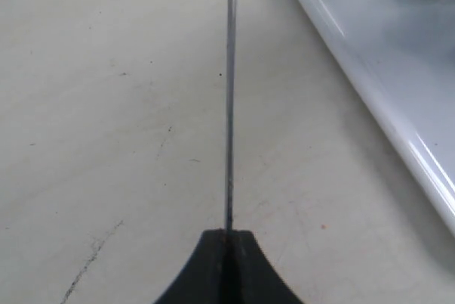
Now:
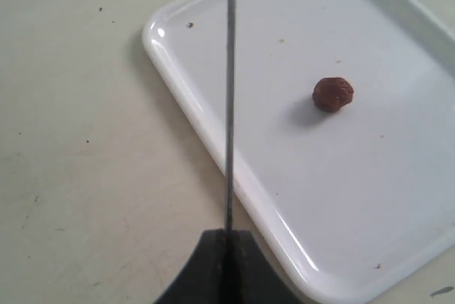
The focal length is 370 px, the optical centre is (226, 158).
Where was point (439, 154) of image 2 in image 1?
out of view
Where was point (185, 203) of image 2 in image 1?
[327, 145]
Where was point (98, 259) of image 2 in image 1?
[234, 193]
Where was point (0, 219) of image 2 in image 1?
[135, 145]
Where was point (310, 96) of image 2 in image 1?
out of view
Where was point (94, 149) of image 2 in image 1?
[227, 82]
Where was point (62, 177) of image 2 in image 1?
[195, 109]
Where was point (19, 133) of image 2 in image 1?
[151, 62]
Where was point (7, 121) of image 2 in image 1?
[138, 49]
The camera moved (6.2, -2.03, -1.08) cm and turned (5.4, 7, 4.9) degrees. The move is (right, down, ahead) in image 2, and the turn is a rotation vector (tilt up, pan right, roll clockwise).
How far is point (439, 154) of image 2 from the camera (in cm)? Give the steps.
Same point in image 1: out of view, so can't triangulate
Depth by eye ~ 24.5 cm
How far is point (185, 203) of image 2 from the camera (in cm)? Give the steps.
Same point in image 1: (327, 145)
Lens distortion: small
Without the rotation = (327, 145) rotated by (-5.4, -7, -4.9) degrees = (280, 173)
Disparity in x = 280 - 185 = 95 px
Pixels from centre = 280 - 226 = 54 px
Depth = (focal length * move right - pixels from centre * move ahead) / disparity = (370 * 6.2 - 54 * (-1.08)) / 95 = (2294 - (-58.32)) / 95 = 2352.32 / 95 = 24.8 cm
